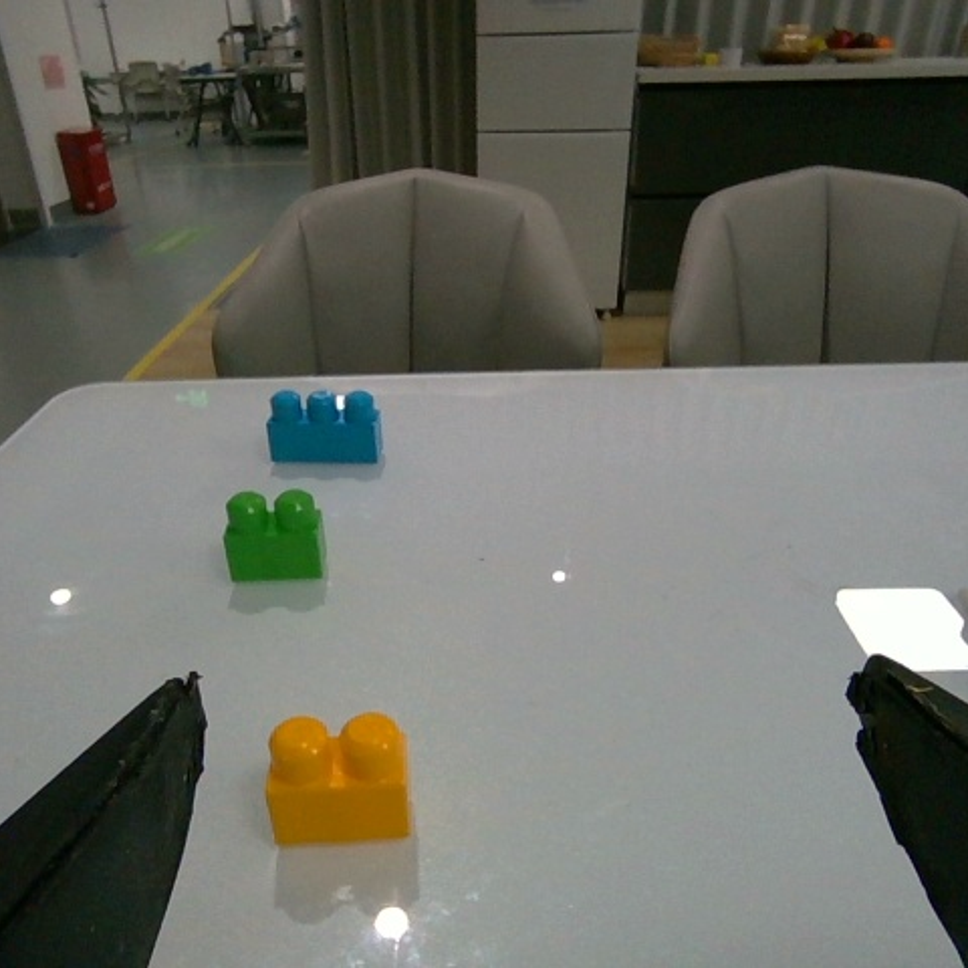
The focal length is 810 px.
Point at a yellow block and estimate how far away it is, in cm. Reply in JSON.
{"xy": [339, 777], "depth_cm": 35.6}
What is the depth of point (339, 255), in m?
0.989
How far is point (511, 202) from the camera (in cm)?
99.6
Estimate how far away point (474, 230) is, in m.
0.994
